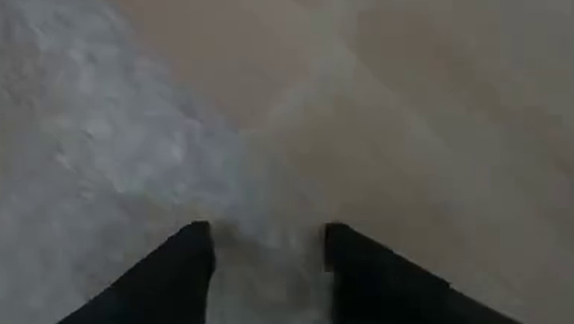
depth reading for point (x=2, y=207) (cm) = 10
measured depth of point (x=435, y=85) (cm) = 10
point (x=40, y=208) z distance from camera (cm) = 10
lens-to-point (x=469, y=170) distance (cm) = 10
true distance point (x=40, y=208) to point (x=411, y=208) (cm) = 8
depth of point (x=371, y=30) (cm) = 10
